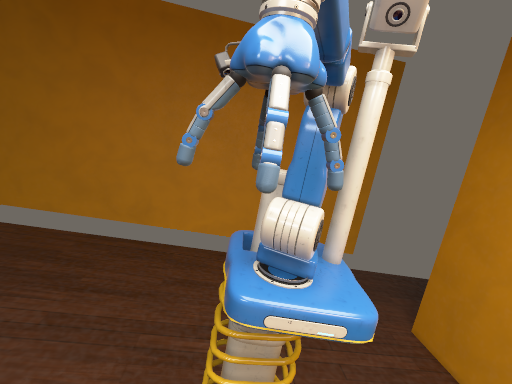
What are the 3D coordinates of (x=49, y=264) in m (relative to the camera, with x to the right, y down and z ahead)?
(-1.889, 0.663, 2.514)

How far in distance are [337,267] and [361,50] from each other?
1.769 feet

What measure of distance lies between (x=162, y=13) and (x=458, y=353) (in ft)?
14.72

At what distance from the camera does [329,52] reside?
458 mm

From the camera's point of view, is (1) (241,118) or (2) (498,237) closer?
(2) (498,237)

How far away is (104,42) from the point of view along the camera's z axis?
131.19 inches

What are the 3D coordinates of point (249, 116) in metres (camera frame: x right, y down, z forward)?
(-0.087, -1.014, 3.692)

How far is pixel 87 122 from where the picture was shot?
137.84 inches

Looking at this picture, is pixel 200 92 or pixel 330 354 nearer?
pixel 330 354

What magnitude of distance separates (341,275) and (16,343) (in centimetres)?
206.2

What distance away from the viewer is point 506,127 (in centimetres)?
200.5

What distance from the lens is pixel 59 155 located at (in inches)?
139.75

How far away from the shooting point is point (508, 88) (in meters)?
2.04

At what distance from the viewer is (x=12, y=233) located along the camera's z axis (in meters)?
2.93

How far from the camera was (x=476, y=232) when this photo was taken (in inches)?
82.64

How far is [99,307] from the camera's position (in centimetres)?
209.7

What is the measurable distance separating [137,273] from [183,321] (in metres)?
0.81

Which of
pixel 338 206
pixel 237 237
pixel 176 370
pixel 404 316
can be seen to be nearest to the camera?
pixel 338 206

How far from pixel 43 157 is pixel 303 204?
13.516ft

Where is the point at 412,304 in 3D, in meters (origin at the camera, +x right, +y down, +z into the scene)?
(1.756, 1.262, 3.084)

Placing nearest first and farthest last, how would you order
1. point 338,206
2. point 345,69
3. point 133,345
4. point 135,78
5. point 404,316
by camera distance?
point 345,69 < point 338,206 < point 133,345 < point 404,316 < point 135,78

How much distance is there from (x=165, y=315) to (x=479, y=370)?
229.2 cm

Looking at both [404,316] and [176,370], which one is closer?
[176,370]
